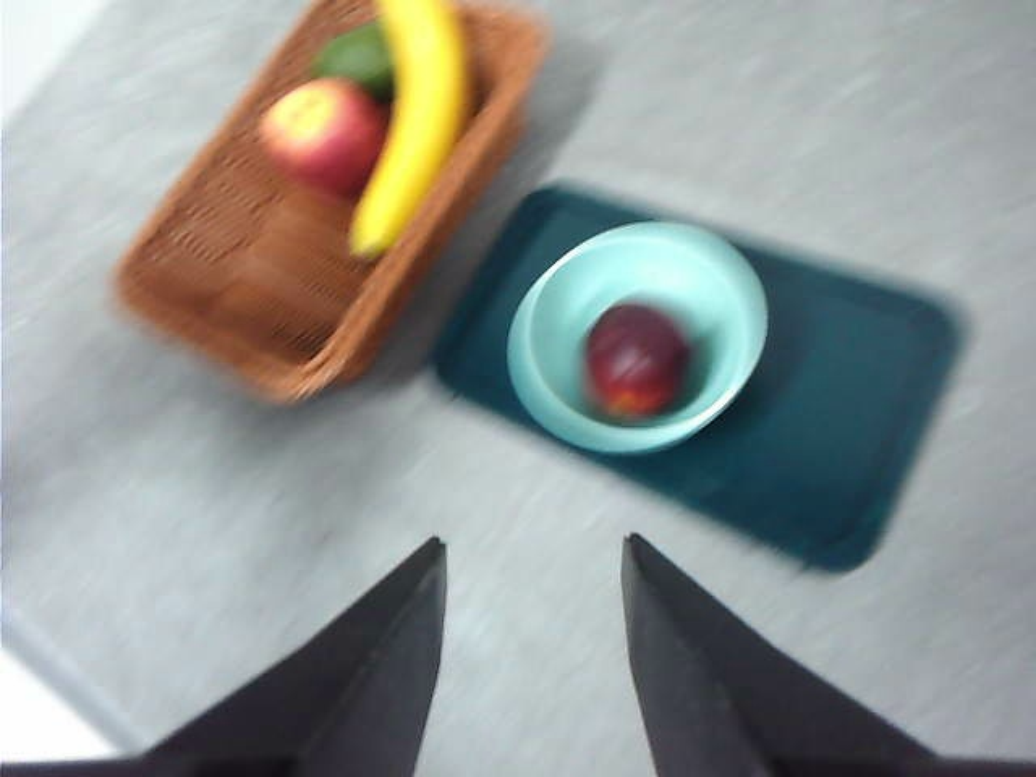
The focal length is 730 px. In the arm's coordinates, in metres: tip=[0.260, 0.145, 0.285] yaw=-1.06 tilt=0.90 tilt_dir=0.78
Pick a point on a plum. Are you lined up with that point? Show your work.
Plum: at (633, 358)
Going straight down, the gripper lands at: (703, 700)
Error right in the picture ≈ -0.011 m
Error up in the picture ≈ 0.150 m
Picture right, in the arm's axes = (cos(yaw), sin(yaw)) = (cos(-1.06), sin(-1.06)) = (0.489, -0.872)
Picture up, in the arm's axes = (-sin(yaw), cos(yaw)) = (0.872, 0.489)
Move = error right × picture right + error up × picture up = -0.011 × (0.489, -0.872) + 0.150 × (0.872, 0.489) = (0.125, 0.083) m
New position = tip + move = (0.260, 0.145) + (0.125, 0.083) = (0.385, 0.228) m
Length of the move = √(0.125² + 0.083²) = 0.150 m
Lined up (within 0.02 m)? 0.150 ≥ 0.02, so no
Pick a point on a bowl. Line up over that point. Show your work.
Bowl: at (713, 275)
Going straight down, the gripper lands at: (703, 700)
Error right in the picture ≈ 0.030 m
Error up in the picture ≈ 0.200 m
Picture right, in the arm's axes = (cos(yaw), sin(yaw)) = (cos(-1.06), sin(-1.06)) = (0.489, -0.872)
Picture up, in the arm's axes = (-sin(yaw), cos(yaw)) = (0.872, 0.489)
Move = error right × picture right + error up × picture up = 0.030 × (0.489, -0.872) + 0.200 × (0.872, 0.489) = (0.189, 0.072) m
New position = tip + move = (0.260, 0.145) + (0.189, 0.072) = (0.449, 0.217) m
Length of the move = √(0.189² + 0.072²) = 0.202 m
Lined up to begin with (within 0.02 m)? 0.202 ≥ 0.02, so no
